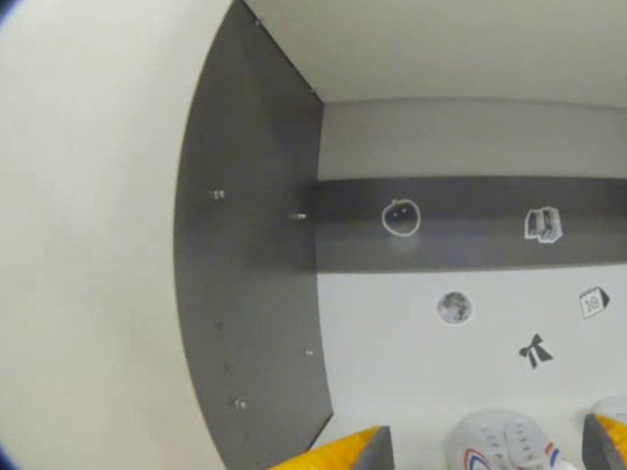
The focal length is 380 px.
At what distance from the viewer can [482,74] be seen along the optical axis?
363 mm

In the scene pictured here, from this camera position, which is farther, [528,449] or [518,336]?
[518,336]

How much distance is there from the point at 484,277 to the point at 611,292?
0.586 ft

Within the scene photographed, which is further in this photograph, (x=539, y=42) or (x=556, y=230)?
(x=556, y=230)

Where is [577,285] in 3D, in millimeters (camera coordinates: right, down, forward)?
(325, 76, 380)

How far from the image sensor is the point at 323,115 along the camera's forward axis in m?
0.494

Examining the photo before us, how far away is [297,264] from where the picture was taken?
43.1cm

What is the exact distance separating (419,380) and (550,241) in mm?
271

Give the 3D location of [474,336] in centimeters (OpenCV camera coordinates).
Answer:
(19.4, 14.8, 42.3)

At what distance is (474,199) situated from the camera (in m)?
0.424

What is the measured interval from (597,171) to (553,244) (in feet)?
0.430

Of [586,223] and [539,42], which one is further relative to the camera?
[586,223]

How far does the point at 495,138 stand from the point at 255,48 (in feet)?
1.037

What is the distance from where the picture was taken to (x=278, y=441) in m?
0.318

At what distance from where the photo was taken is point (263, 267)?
0.351 m

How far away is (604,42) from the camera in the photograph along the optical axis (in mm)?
235

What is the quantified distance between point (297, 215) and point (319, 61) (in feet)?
0.643

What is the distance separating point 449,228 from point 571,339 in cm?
23.6

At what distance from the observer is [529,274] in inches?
15.78

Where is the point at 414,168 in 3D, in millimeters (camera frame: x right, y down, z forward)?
(123, -94, 449)

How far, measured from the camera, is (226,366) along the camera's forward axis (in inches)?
10.61
